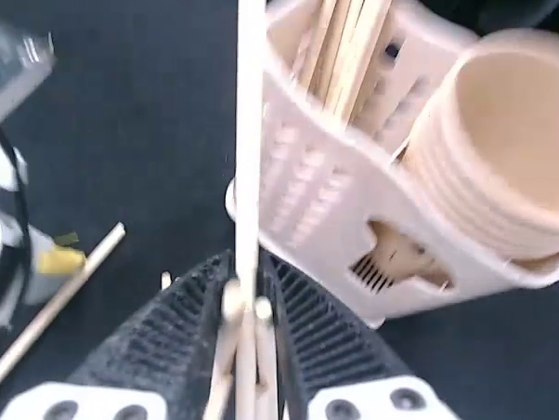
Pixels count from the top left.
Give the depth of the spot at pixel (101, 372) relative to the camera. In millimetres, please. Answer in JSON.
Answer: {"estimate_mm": 81}
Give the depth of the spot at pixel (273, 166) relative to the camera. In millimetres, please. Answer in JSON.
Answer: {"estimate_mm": 206}
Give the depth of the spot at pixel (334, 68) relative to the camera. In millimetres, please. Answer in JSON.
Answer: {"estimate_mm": 219}
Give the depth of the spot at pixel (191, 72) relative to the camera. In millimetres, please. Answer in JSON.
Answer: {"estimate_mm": 333}
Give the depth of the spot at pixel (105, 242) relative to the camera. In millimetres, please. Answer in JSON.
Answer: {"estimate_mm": 278}
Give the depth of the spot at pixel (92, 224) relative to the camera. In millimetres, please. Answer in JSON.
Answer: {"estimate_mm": 280}
